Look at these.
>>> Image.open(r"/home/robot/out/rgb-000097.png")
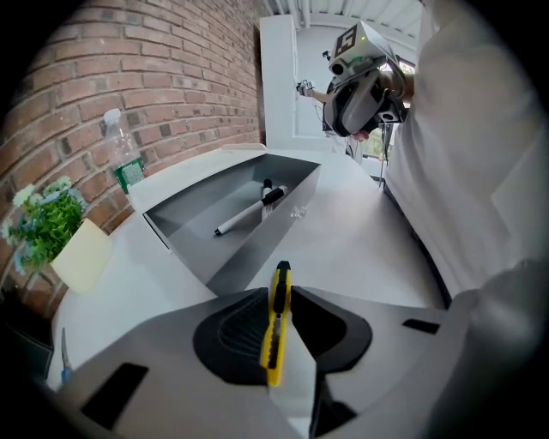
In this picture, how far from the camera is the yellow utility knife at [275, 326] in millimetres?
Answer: 94 mm
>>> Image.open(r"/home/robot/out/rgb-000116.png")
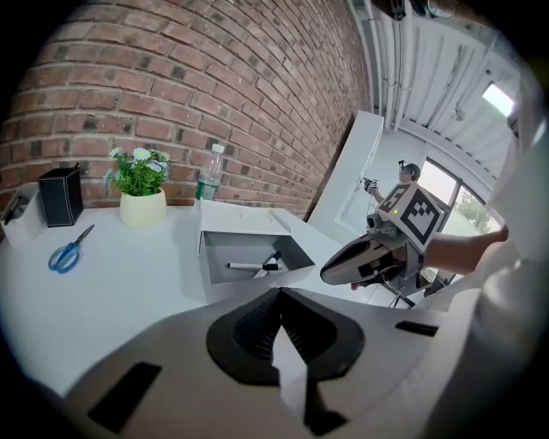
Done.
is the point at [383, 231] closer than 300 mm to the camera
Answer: yes
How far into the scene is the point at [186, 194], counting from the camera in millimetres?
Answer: 406 mm
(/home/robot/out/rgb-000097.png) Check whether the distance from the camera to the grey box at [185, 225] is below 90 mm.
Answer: no
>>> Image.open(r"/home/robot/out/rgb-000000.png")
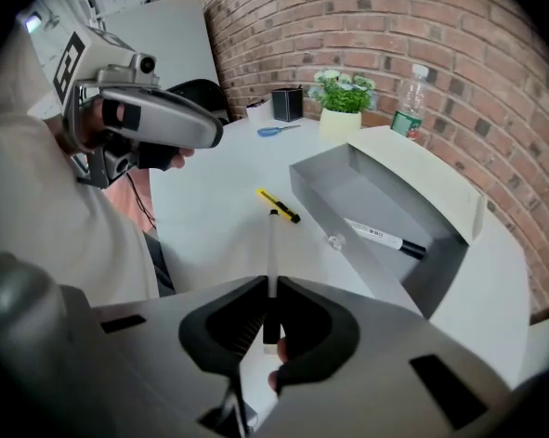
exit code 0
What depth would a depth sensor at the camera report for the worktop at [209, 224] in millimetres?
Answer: 223 mm
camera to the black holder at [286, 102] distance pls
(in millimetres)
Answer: 405 mm
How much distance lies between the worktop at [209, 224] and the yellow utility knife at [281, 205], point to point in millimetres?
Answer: 123 mm
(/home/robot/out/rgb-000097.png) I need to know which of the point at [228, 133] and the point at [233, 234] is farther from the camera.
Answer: the point at [228, 133]
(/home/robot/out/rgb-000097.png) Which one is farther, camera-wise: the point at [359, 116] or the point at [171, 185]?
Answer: the point at [171, 185]
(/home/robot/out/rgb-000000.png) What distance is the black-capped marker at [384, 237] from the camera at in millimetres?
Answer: 151 mm
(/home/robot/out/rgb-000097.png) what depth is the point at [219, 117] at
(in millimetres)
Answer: 523 mm
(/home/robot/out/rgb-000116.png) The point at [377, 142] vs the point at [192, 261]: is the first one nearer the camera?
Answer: no
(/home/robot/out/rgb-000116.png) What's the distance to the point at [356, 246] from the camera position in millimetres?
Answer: 203 mm
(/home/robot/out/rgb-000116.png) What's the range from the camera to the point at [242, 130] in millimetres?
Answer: 434 mm
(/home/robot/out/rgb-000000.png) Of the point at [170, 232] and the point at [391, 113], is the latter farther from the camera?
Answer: yes
